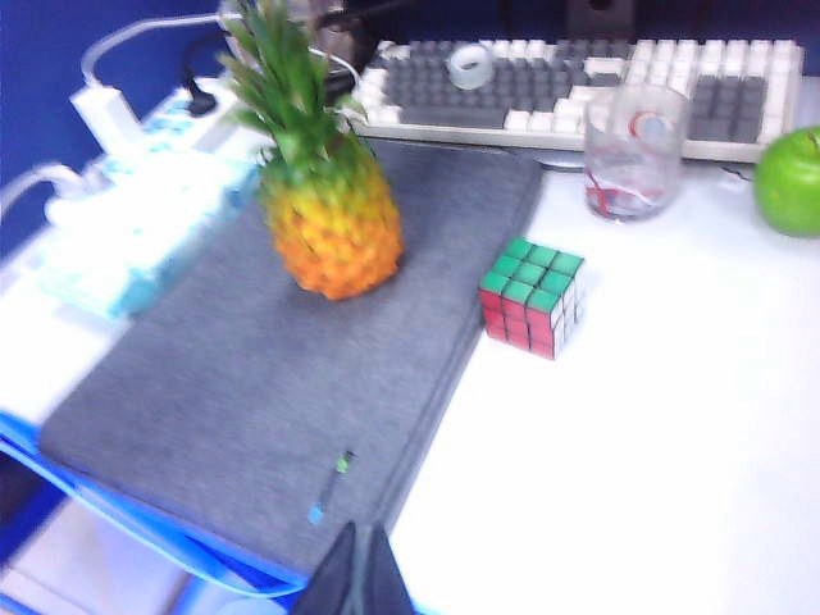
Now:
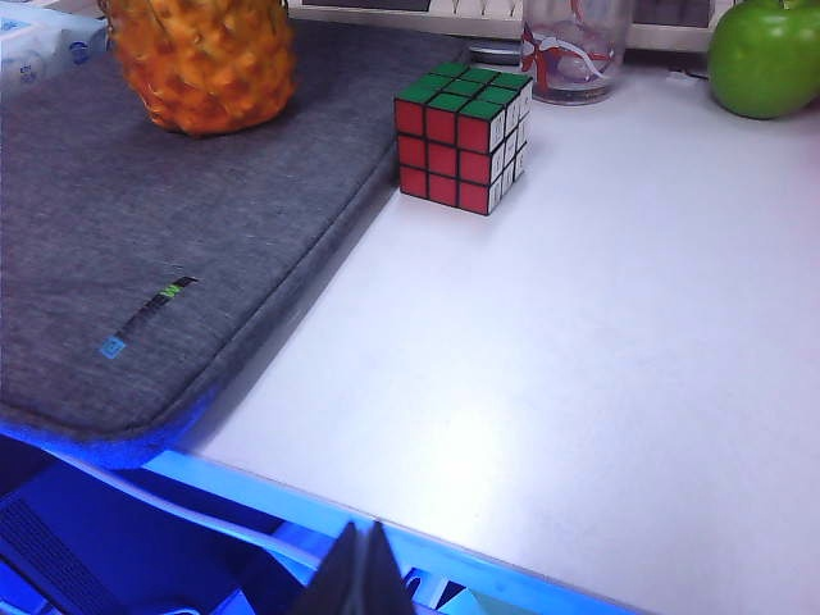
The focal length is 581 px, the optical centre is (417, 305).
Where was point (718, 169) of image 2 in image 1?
[750, 303]
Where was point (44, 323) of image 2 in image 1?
[272, 496]
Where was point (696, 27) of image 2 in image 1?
[745, 143]
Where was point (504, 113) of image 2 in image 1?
[561, 300]
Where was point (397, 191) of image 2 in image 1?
[484, 333]
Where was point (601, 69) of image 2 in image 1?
[653, 200]
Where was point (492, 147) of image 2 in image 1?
[553, 325]
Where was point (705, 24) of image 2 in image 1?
[753, 140]
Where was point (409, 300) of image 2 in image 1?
[496, 449]
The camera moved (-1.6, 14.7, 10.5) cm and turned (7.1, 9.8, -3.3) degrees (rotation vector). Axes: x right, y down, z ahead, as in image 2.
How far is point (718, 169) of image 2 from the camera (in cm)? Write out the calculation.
In image 1: (750, 303)
Lens distortion: small
Without the rotation = (750, 303) rotated by (-7.1, -9.8, 3.3) degrees = (629, 388)
Disparity in y = 388 - 169 = 219 px
Pixels from centre = 388 - 305 = 83 px
Depth = (focal length · move down - pixels from centre · move ahead) / disparity = (581 · 14.7 - 83 · 10.5) / 219 = (8540.7 - 871.5) / 219 = 7669.2 / 219 = 35.0 cm
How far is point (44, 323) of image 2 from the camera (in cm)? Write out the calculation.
In image 1: (272, 496)
Lens distortion: small
Without the rotation = (272, 496) rotated by (-7.1, -9.8, 3.3) degrees = (135, 582)
Disparity in y = 582 - 323 = 259 px
Pixels from centre = 582 - 305 = 277 px
Depth = (focal length · move down - pixels from centre · move ahead) / disparity = (581 · 14.7 - 277 · 10.5) / 259 = (8540.7 - 2908.5) / 259 = 5632.2 / 259 = 21.7 cm
